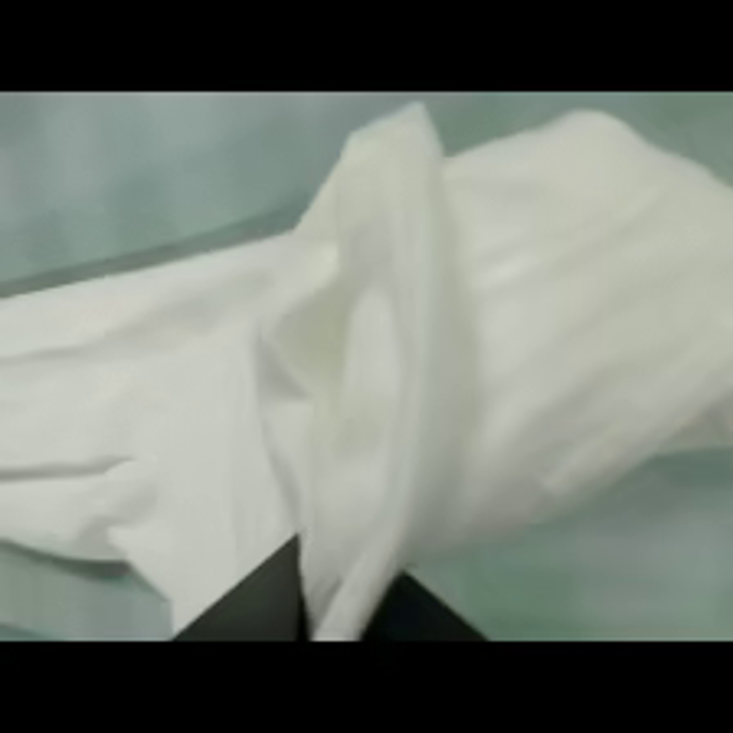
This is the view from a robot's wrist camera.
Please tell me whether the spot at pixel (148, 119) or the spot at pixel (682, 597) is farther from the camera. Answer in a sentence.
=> Looking at the spot at pixel (148, 119) and the spot at pixel (682, 597), the one further back is the spot at pixel (148, 119).
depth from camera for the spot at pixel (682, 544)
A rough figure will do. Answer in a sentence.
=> Relative to the camera, the spot at pixel (682, 544) sits at a depth of 0.20 m.
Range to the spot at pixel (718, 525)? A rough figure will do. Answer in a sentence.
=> The distance between the lens and the spot at pixel (718, 525) is 0.19 m.
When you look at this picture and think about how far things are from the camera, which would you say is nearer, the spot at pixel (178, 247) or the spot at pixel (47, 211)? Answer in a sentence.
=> Measured from the camera, the closer of the spot at pixel (178, 247) and the spot at pixel (47, 211) is the spot at pixel (178, 247).
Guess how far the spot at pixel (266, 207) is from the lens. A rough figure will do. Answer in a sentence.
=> As far as I can tell, the spot at pixel (266, 207) is 0.27 m from the camera.
